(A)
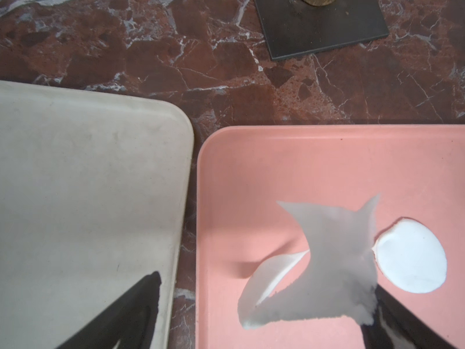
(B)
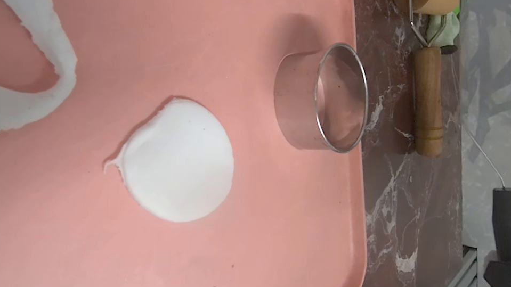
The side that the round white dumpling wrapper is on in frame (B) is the left.
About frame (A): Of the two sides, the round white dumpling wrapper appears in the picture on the right.
